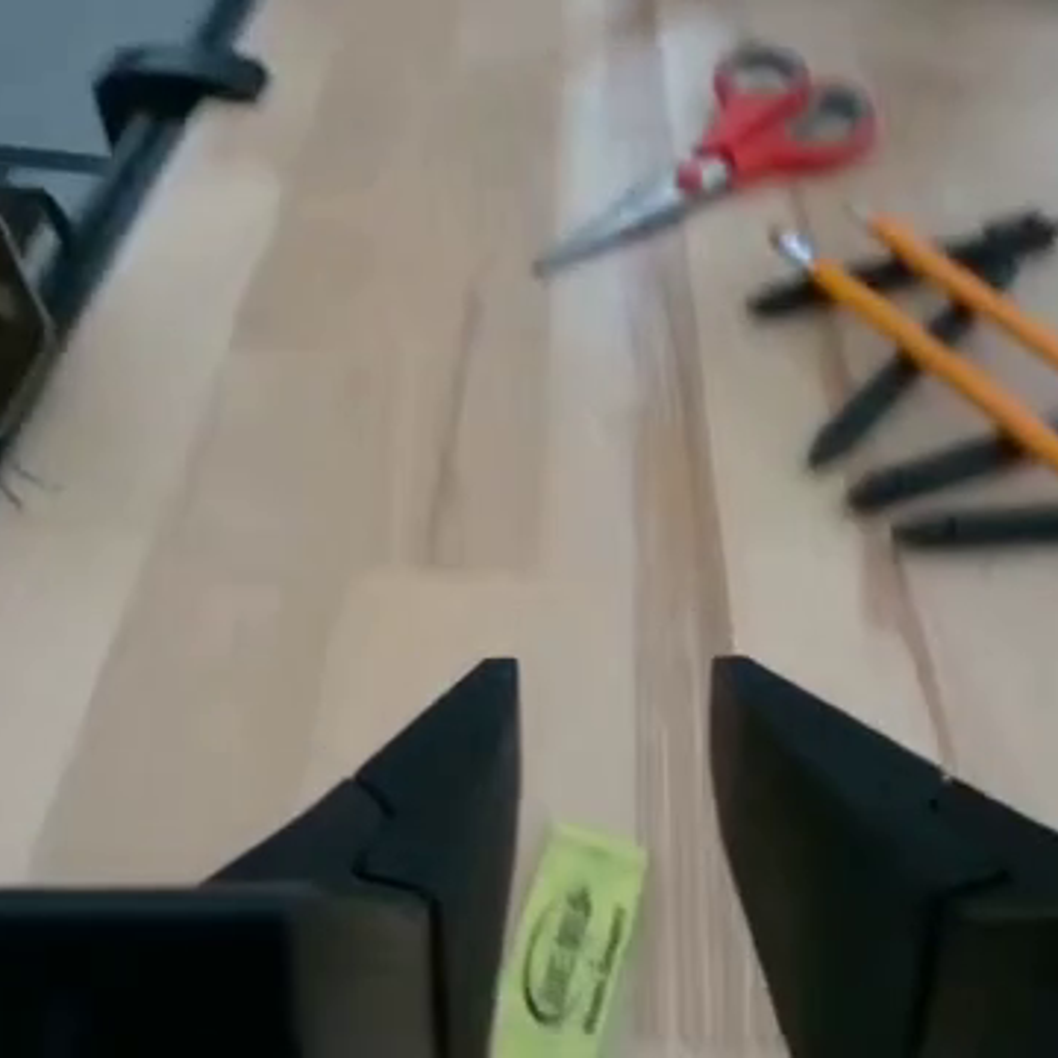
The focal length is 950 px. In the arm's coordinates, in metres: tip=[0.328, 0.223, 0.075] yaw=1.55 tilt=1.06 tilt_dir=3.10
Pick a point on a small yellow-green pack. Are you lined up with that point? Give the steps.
Small yellow-green pack: pixel (562, 959)
Going straight down, the gripper lands at: (556, 940)
Offset right in the picture ~ 0.001 m
Offset up in the picture ~ -0.004 m
Picture right, in the arm's axes = (cos(yaw), sin(yaw)) = (cos(1.55), sin(1.55)) = (0.021, 1.000)
Picture up, in the arm's axes = (-sin(yaw), cos(yaw)) = (-1.000, 0.021)
Move = offset right * picture right + offset up * picture up = 0.001 * (0.021, 1.000) + (-0.004) * (-1.000, 0.021) = (0.004, 0.001) m
New position = tip + move = (0.328, 0.223) + (0.004, 0.001) = (0.332, 0.224) m
Distance to move = sqrt(0.004**2 + 0.001**2) = 0.004 m
Lined up (within 0.02 m)? 0.004 < 0.02, so yes
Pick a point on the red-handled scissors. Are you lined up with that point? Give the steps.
Red-handled scissors: pixel (792, 130)
Going straight down, the gripper lands at: (556, 940)
Offset right in the picture ~ 0.098 m
Offset up in the picture ~ 0.306 m
Picture right, in the arm's axes = (cos(yaw), sin(yaw)) = (cos(1.55), sin(1.55)) = (0.021, 1.000)
Picture up, in the arm's axes = (-sin(yaw), cos(yaw)) = (-1.000, 0.021)
Move = offset right * picture right + offset up * picture up = 0.098 * (0.021, 1.000) + 0.306 * (-1.000, 0.021) = (-0.304, 0.104) m
New position = tip + move = (0.328, 0.223) + (-0.304, 0.104) = (0.024, 0.327) m
Distance to move = sqrt((-0.304)**2 + 0.104**2) = 0.321 m
Lined up (within 0.02 m)? 0.321 >= 0.02, so no
